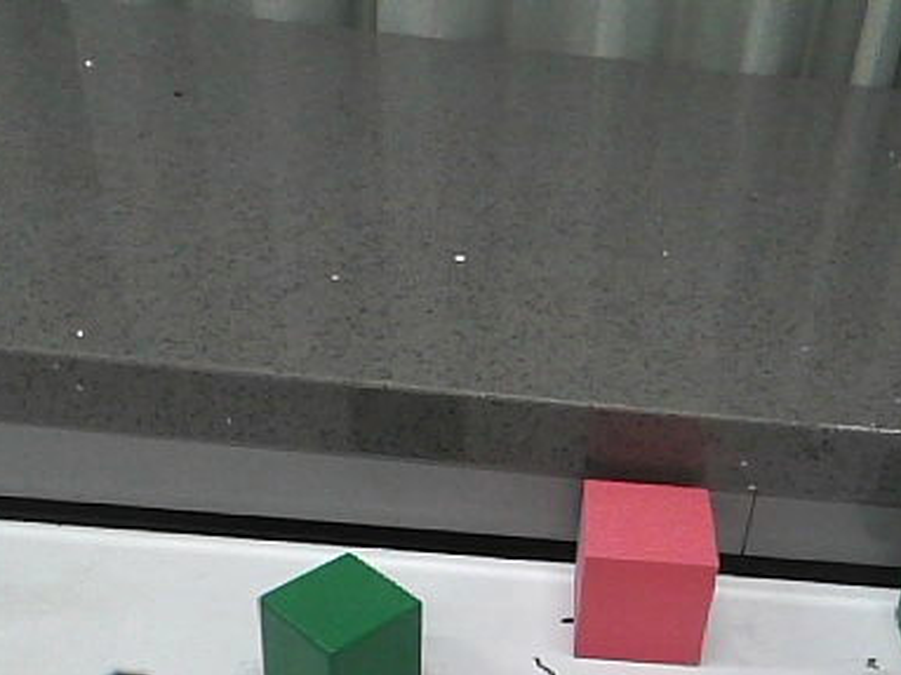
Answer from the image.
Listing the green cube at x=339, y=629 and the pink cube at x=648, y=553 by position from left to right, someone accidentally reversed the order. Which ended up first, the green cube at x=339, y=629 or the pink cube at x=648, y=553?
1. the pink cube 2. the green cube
1
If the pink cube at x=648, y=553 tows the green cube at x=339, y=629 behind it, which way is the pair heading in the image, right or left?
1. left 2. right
2
